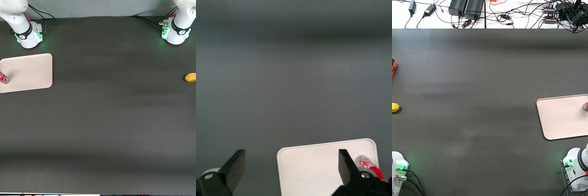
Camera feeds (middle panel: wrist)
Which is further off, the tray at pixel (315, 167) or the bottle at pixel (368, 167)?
It would be the tray.
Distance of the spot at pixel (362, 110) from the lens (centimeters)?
The spot at pixel (362, 110) sits about 59.5 centimeters away.
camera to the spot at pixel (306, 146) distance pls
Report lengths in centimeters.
Maybe 60.4 centimeters.
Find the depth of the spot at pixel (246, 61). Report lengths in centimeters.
It's about 62.6 centimeters away.
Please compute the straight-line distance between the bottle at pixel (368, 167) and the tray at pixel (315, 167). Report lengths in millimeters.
Looks like 191 millimeters.
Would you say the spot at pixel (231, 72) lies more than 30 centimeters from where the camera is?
Yes
